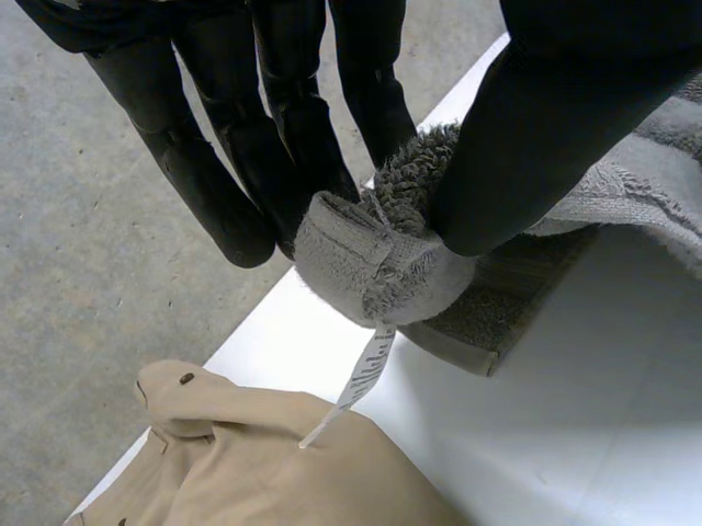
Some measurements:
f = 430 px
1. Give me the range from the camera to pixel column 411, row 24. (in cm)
73.9 cm
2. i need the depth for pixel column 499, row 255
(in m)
0.373 m
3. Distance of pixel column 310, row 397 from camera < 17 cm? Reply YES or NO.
NO
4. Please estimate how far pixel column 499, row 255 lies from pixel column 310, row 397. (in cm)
20.1 cm
